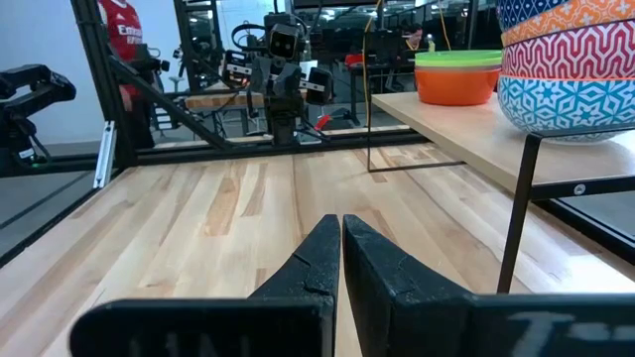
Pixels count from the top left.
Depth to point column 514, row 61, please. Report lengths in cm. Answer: That's 26.6 centimeters.
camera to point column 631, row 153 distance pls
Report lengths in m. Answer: It's 0.232 meters away.
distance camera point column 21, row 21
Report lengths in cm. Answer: I'd estimate 254.3 centimeters.
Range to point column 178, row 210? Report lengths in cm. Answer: Looks like 51.8 centimeters.
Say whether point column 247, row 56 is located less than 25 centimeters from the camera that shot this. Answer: No
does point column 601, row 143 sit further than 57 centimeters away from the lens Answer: No
